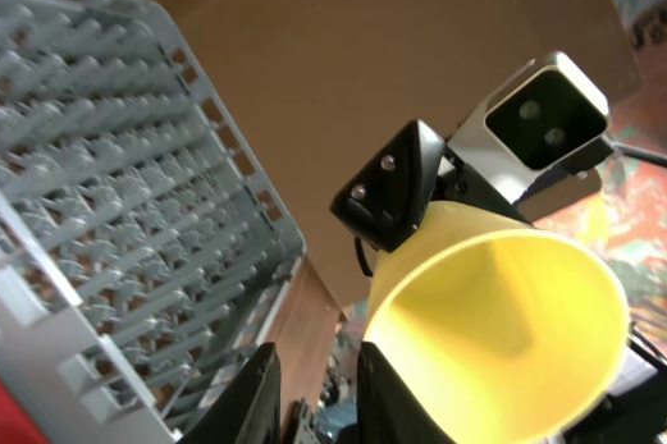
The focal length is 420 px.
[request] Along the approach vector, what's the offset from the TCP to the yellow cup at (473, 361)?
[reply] Approximately 0.028 m
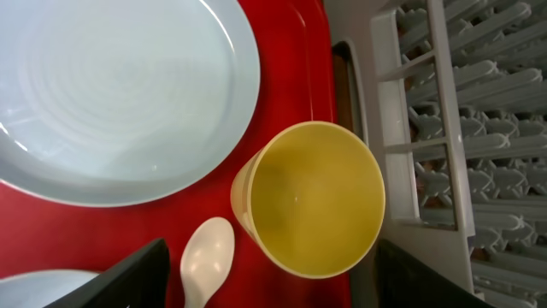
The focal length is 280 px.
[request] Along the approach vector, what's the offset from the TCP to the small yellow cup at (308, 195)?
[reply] Approximately 0.093 m
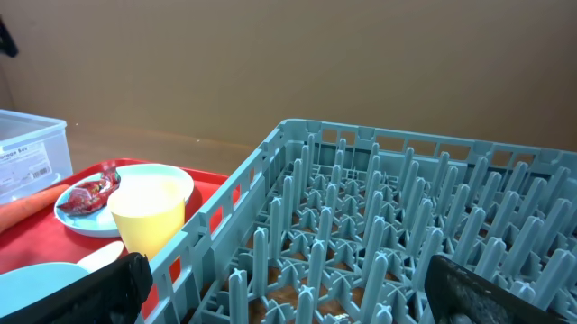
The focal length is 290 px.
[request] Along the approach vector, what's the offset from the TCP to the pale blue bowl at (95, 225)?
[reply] Approximately 0.237 m
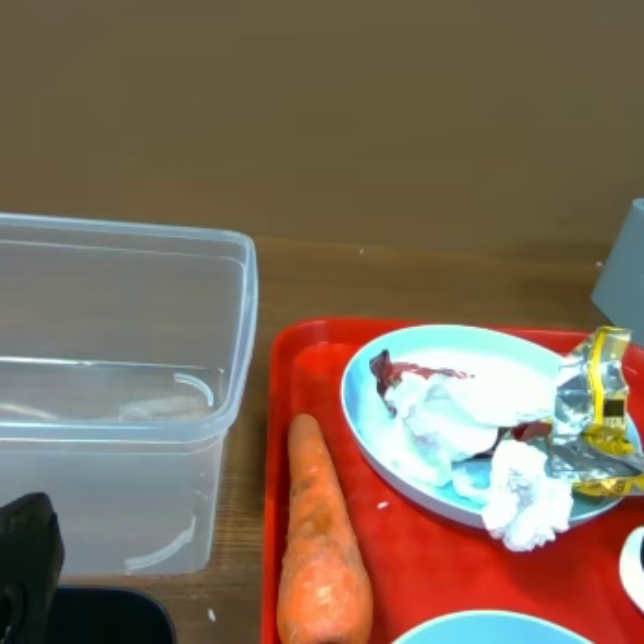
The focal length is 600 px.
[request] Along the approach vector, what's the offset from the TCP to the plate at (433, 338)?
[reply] Approximately 0.318 m
